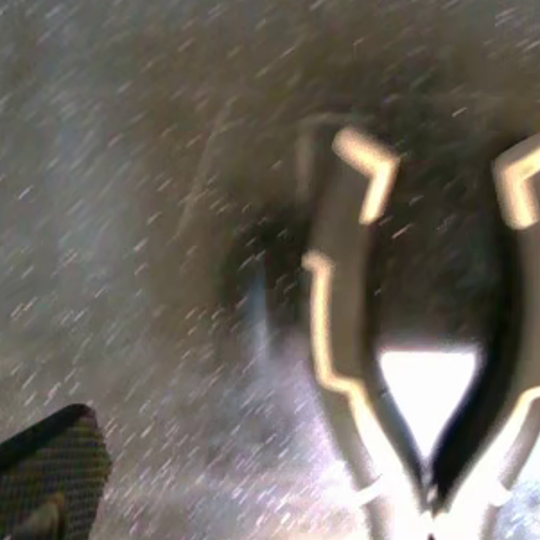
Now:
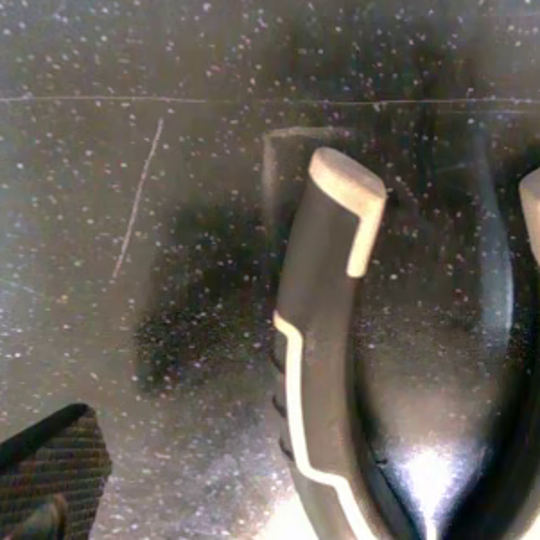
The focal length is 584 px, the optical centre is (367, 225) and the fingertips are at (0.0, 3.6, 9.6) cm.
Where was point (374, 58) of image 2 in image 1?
[386, 62]
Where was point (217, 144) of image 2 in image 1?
[265, 126]
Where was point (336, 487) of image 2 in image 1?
[350, 392]
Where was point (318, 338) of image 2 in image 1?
[340, 270]
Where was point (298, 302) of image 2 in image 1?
[325, 243]
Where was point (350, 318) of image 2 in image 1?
[366, 262]
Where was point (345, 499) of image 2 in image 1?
[357, 403]
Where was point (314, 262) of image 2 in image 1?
[338, 213]
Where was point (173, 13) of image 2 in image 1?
[236, 28]
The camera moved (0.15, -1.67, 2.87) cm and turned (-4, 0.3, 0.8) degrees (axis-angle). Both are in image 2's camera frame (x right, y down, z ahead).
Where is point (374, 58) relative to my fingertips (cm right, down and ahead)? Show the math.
In image 1: (386, 62)
Lens distortion: small
Without the rotation = (386, 62) rotated by (4, -0.3, -0.8) degrees = (381, 17)
Parallax in y = 17 - 58 = -41 px
Pixels from centre = 17 - 225 = -208 px
Depth = (focal length * move down - pixels from centre * move ahead) / parallax = (584 * (-1.67) - (-208) * 2.87) / (-41) = (-975.28 - (-596.96)) / (-41) = -378.32 / (-41) = 9.2 cm
Right of the camera = (x - centre x) * depth / focal length = (374 - 367) * 9.2 / 584 = 0.1 cm
Down from the camera = (y - centre y) * depth / focal length = (58 - 225) * 9.2 / 584 = -2.6 cm
Offset = (right, down, depth) - fingertips = (0.1, -2.6, 9.2) - (0.0, 3.6, 9.6) = (0.1, -6.2, -0.4) cm
Between the fingers? no
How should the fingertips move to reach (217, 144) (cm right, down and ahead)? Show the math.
In image 1: (265, 126)
Lens distortion: small
Without the rotation = (265, 126) rotated by (4, -0.3, -0.8) degrees = (259, 85)
Parallax in y = 85 - 144 = -59 px
Pixels from centre = 85 - 225 = -140 px
Depth = (focal length * move down - pixels from centre * move ahead) / parallax = (584 * (-1.67) - (-140) * 2.87) / (-59) = (-975.28 - (-401.8)) / (-59) = -573.48 / (-59) = 9.7 cm
Right of the camera = (x - centre x) * depth / focal length = (217 - 367) * 9.7 / 584 = -2.5 cm
Down from the camera = (y - centre y) * depth / focal length = (144 - 225) * 9.7 / 584 = -1.3 cm
Offset = (right, down, depth) - fingertips = (-2.5, -1.3, 9.7) - (0.0, 3.6, 9.6) = (-2.5, -4.9, 0.1) cm
Between the fingers? no
